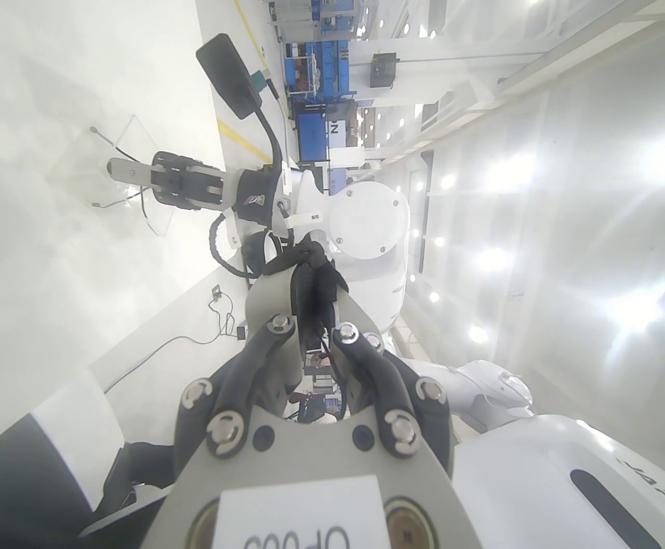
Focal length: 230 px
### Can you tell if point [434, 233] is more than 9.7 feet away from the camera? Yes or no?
yes

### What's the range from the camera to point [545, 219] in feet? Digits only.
12.3

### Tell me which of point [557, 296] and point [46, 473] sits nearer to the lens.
point [46, 473]

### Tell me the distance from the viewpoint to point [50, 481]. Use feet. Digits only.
1.4

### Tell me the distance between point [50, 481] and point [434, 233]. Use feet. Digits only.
21.0

